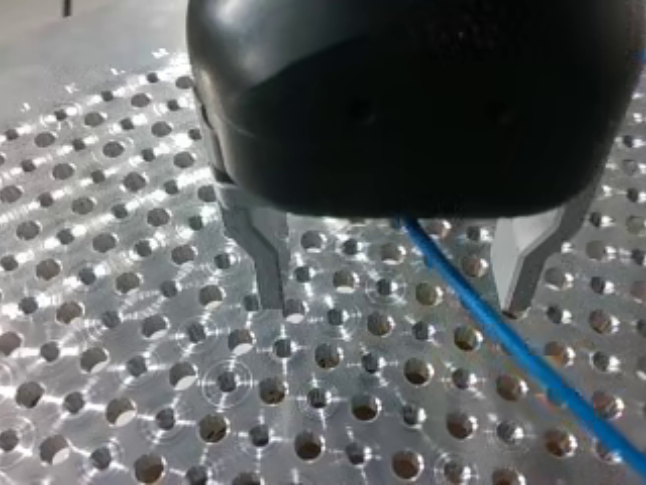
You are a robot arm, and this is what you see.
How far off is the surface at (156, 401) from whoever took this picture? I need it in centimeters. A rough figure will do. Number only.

19

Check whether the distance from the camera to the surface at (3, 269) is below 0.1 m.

no

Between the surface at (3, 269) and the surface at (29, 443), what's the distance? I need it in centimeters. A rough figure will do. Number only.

6

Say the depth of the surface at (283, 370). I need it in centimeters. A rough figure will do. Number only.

19

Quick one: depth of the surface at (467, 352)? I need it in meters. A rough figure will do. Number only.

0.19

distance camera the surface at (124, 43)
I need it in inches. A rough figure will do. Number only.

11

